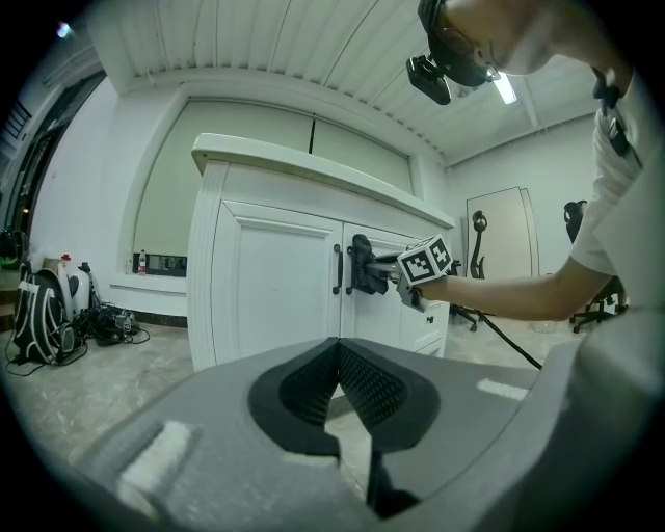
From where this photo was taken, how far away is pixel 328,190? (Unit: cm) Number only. 37.3
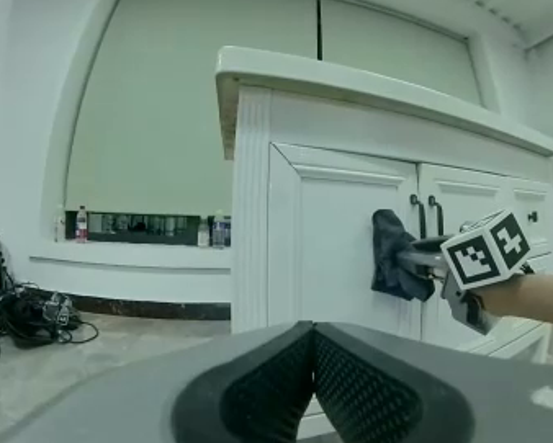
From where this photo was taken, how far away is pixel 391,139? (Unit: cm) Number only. 38.8
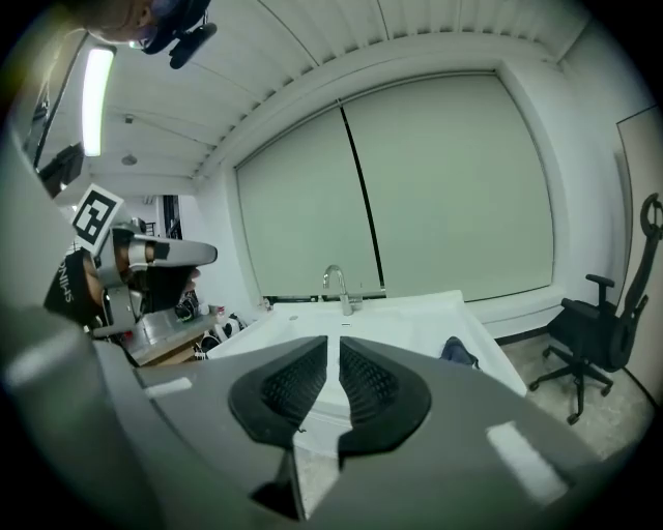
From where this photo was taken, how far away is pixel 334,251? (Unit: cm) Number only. 147.3
